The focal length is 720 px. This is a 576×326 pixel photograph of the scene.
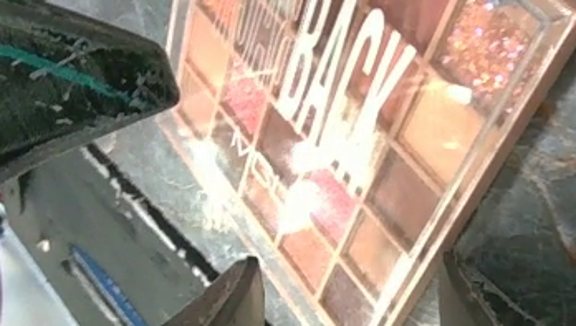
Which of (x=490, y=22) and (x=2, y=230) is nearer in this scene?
(x=490, y=22)

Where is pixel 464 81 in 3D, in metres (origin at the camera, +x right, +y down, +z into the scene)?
(0.033, -0.015, 0.131)

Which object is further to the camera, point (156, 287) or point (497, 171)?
point (156, 287)

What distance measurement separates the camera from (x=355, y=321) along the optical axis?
180mm

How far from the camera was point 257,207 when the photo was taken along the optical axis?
207 millimetres

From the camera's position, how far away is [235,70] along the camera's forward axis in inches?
7.80

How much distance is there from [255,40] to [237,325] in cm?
9.3

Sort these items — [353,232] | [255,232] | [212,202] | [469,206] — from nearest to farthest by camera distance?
1. [469,206]
2. [353,232]
3. [255,232]
4. [212,202]

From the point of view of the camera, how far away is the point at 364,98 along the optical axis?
15.6cm

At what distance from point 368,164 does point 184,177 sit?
101mm

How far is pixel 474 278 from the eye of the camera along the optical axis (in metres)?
0.12

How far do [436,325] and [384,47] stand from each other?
0.06 m

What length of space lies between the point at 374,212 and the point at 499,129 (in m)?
0.04

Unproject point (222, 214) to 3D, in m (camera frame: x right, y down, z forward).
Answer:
(-0.020, 0.016, 0.229)

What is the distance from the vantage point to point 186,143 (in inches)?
9.29

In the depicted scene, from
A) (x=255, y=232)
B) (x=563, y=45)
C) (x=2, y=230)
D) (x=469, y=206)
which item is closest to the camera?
(x=563, y=45)

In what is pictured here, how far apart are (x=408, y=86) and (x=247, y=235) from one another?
0.09m

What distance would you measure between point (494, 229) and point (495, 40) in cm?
3.7

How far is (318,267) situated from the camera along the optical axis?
188 millimetres

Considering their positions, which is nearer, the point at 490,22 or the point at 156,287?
the point at 490,22

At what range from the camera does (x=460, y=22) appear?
0.422 feet

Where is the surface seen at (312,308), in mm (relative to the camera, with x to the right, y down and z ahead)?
(7, 40, 196)

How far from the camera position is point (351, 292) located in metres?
0.18
